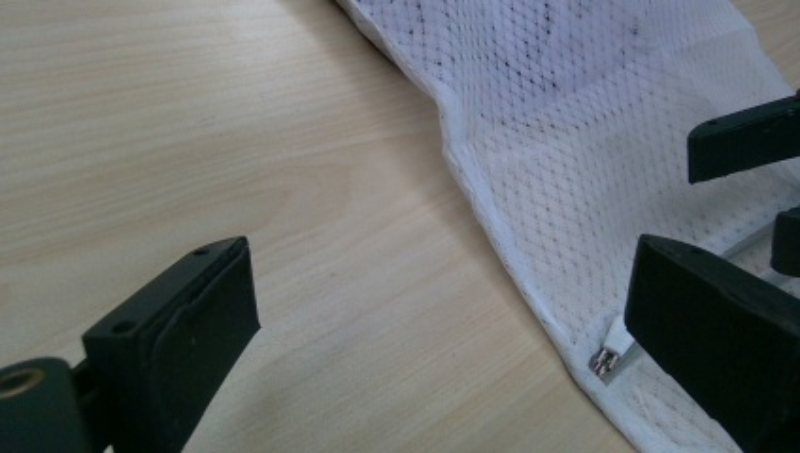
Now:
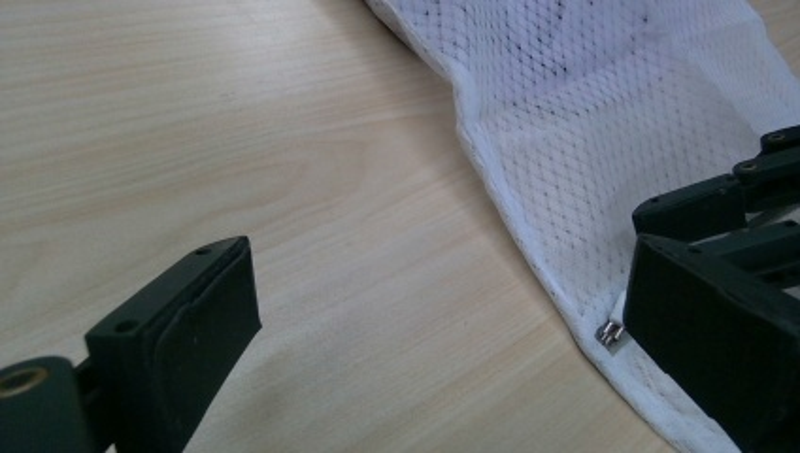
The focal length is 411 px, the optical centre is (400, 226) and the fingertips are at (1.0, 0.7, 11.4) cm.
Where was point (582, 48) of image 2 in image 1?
[571, 63]
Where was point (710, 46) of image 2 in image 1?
[701, 57]
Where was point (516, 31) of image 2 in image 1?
[503, 47]
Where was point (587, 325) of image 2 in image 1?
[580, 354]
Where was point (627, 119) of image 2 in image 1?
[619, 136]
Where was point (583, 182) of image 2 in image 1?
[575, 203]
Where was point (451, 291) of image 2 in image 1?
[440, 321]
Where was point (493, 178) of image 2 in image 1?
[481, 201]
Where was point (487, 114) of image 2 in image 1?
[474, 134]
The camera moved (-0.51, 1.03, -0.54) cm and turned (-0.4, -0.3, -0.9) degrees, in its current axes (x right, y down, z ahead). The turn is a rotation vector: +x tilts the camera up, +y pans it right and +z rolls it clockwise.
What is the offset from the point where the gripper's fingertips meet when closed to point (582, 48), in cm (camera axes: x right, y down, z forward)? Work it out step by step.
Same point in image 1: (571, 63)
Lens distortion: small
Without the rotation = (571, 63) rotated by (0.4, 0.3, 0.9) degrees = (577, 62)
Shift in y = 62 - 48 = 14 px
Pixels from centre = 62 - 226 = -164 px
Depth = (focal length * move down - pixels from centre * move ahead) / shift = (411 * 1.03 - (-164) * (-0.54)) / 14 = (423.33 - 88.56) / 14 = 334.77 / 14 = 23.9 cm
Right of the camera: about 10.7 cm
Down from the camera: about -10.5 cm
From the fingertips = (right, down, depth) - fingertips = (10.7, -10.5, 23.9) - (1.0, 0.7, 11.4) = (9.7, -11.2, 12.5) cm
Would closing now pinch that exact spot? no
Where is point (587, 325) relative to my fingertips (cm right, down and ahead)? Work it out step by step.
Same point in image 1: (580, 354)
Lens distortion: small
Without the rotation = (580, 354) rotated by (0.4, 0.3, 0.9) degrees = (580, 354)
Shift in y = 354 - 325 = 29 px
Pixels from centre = 354 - 226 = 128 px
Depth = (focal length * move down - pixels from centre * move ahead) / shift = (411 * 1.03 - 128 * (-0.54)) / 29 = (423.33 - (-69.12)) / 29 = 492.45 / 29 = 17.0 cm
Right of the camera = (x - centre x) * depth / focal length = (587 - 400) * 17.0 / 411 = 7.7 cm
Down from the camera = (y - centre y) * depth / focal length = (325 - 226) * 17.0 / 411 = 4.1 cm
From the fingertips = (right, down, depth) - fingertips = (7.7, 4.1, 17.0) - (1.0, 0.7, 11.4) = (6.7, 3.4, 5.6) cm
Would closing now pinch that exact spot? no
